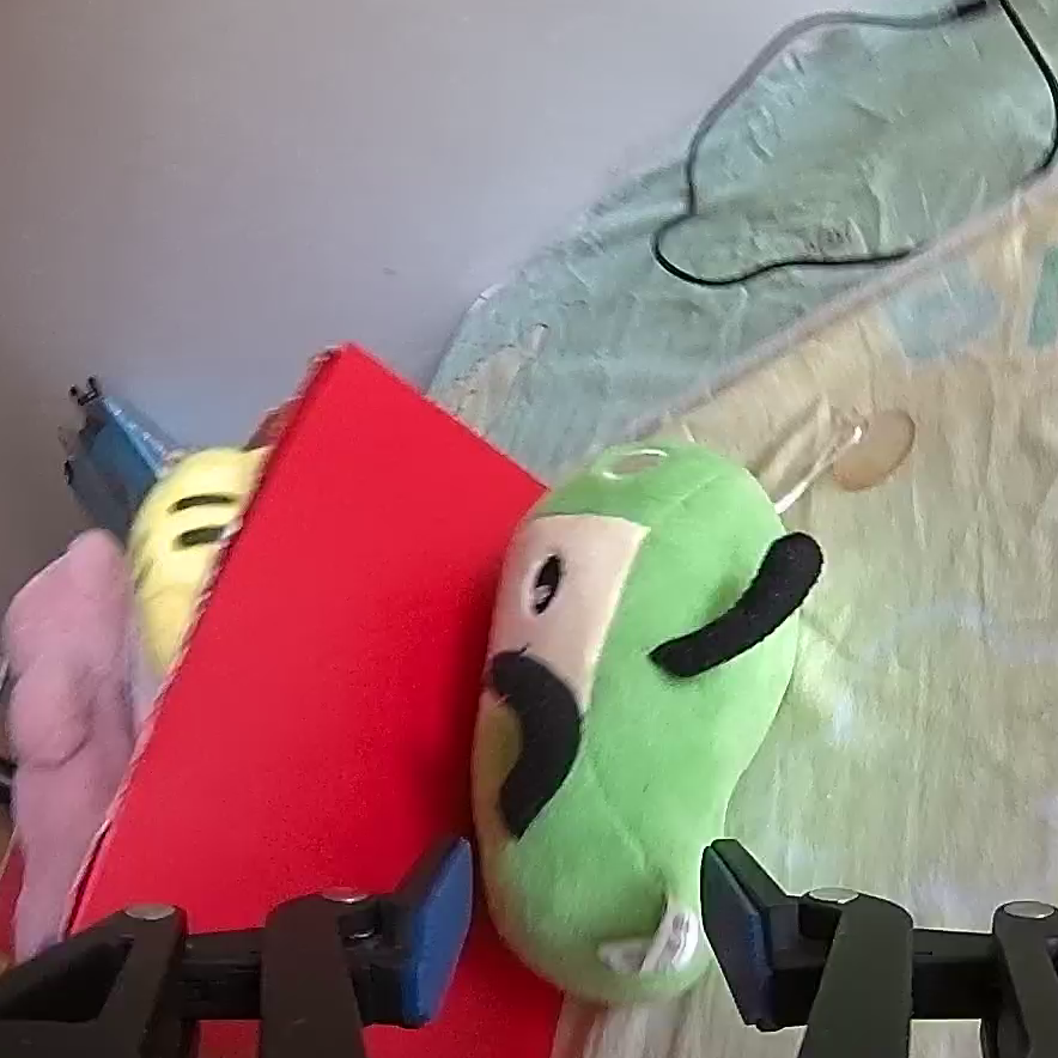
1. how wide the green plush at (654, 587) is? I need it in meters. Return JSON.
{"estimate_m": 0.060}
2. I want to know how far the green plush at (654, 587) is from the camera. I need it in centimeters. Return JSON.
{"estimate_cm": 18.5}
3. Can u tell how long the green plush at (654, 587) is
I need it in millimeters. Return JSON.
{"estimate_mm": 124}
